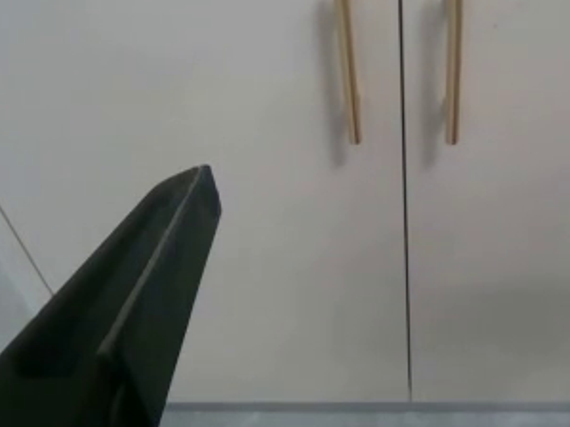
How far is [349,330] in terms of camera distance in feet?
2.28

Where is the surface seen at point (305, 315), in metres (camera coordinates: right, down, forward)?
(0.024, 0.109, 0.682)

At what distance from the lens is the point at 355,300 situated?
25.84 inches

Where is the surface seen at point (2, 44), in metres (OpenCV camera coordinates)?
(-0.200, -0.123, 0.497)

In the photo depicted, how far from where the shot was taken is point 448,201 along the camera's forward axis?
0.55 meters

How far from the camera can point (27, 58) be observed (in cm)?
50.2

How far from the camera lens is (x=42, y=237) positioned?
642 millimetres

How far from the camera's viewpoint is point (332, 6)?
1.425 ft

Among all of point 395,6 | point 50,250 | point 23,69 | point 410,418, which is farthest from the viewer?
point 410,418

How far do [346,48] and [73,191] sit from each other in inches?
11.34

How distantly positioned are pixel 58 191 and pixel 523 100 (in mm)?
408

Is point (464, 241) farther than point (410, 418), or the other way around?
point (410, 418)

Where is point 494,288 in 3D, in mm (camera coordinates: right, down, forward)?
(216, 78, 624)

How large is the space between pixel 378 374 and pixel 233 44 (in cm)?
44.7

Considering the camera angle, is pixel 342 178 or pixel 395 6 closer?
pixel 395 6

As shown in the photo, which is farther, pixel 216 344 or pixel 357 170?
pixel 216 344

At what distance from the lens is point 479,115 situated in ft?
1.57

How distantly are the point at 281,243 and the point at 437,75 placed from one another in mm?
230

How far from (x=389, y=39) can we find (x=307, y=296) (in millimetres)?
305

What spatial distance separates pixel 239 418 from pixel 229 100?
0.56m

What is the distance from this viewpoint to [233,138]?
52.9 centimetres

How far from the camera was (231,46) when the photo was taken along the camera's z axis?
1.538 feet

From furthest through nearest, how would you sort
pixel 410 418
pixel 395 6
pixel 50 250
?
pixel 410 418 → pixel 50 250 → pixel 395 6
